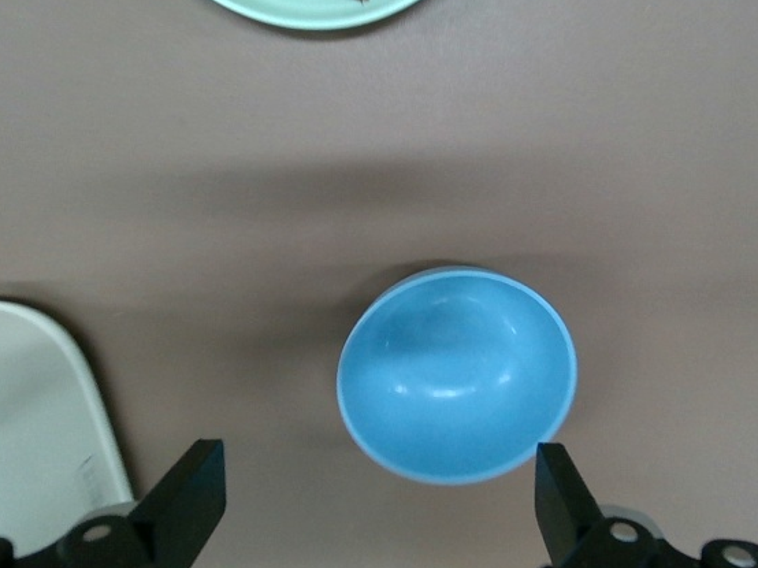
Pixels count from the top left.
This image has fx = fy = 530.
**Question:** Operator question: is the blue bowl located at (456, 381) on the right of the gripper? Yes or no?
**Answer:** yes

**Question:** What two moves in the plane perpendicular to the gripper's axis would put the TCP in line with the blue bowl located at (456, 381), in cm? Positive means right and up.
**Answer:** [3.6, -3.5]

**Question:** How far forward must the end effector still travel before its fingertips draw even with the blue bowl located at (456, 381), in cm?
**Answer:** 17.5

